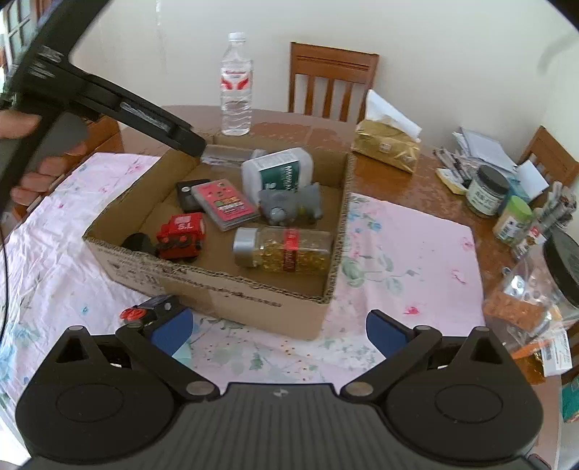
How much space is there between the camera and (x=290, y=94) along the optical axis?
108.0 cm

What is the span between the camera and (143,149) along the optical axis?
1.607 ft

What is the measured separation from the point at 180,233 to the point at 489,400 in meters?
0.287

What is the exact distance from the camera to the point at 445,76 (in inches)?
33.75

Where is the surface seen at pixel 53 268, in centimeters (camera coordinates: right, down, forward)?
(-32.3, 2.8, 27.8)

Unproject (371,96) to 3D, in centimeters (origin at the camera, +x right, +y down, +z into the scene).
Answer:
(16.7, -28.3, 42.3)

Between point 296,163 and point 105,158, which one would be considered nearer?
point 296,163

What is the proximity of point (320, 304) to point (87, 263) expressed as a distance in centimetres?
30.4

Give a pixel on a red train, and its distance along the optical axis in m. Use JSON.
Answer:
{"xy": [181, 235], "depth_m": 0.277}

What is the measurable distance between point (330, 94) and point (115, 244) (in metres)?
1.117

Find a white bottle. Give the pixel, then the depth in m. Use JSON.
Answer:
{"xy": [279, 174], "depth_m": 0.318}

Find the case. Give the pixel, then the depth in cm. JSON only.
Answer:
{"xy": [226, 204], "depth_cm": 32.5}

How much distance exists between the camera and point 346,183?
0.989ft

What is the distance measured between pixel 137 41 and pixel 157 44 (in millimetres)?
152

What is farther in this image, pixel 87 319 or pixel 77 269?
pixel 77 269

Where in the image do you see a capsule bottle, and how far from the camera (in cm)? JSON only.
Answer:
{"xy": [284, 250], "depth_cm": 24.9}

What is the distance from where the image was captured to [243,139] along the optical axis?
1.218 ft

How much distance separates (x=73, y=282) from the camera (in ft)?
0.886

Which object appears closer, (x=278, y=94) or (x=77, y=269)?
(x=77, y=269)

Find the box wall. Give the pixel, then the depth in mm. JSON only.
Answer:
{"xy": [224, 286], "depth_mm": 204}

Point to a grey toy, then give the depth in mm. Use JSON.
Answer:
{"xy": [291, 204], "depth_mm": 294}

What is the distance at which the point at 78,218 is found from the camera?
343 millimetres

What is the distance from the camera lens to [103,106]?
0.118 metres
